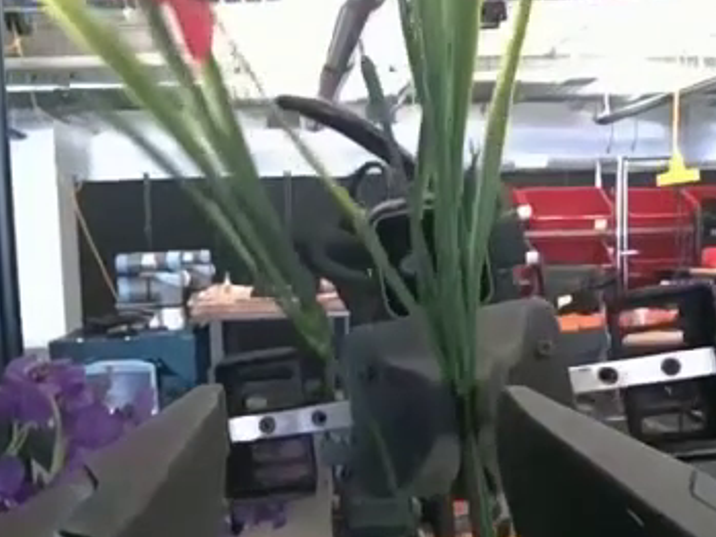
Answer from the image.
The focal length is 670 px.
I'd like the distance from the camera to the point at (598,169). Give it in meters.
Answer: Approximately 4.55 m.
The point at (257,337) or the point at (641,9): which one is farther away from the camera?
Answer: The point at (641,9).
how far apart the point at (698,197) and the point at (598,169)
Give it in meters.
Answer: Approximately 0.63 m.
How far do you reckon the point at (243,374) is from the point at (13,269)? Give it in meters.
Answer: Approximately 0.47 m.
